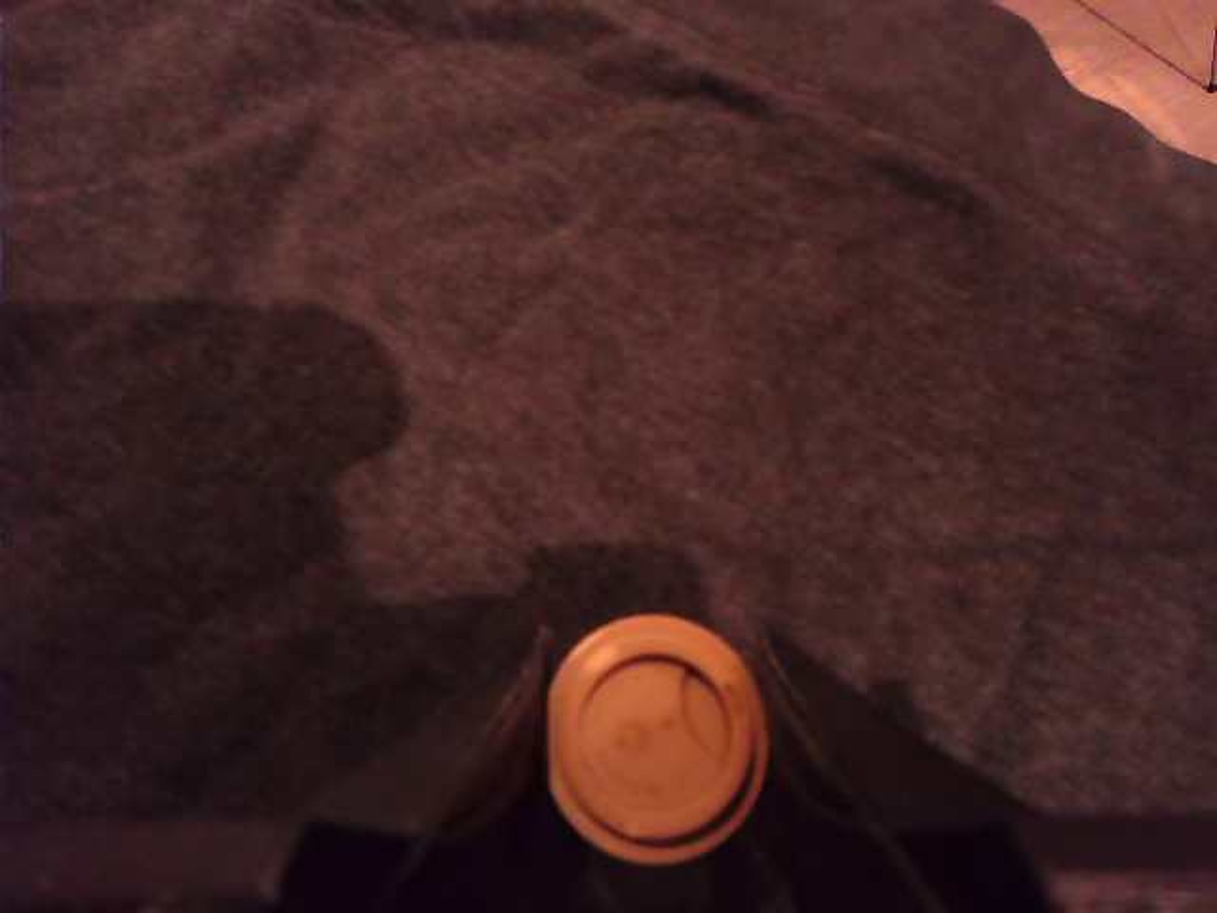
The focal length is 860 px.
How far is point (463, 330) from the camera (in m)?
0.17
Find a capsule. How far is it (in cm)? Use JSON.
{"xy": [656, 740], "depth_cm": 10.2}
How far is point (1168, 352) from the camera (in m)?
0.19
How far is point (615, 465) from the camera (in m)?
0.16
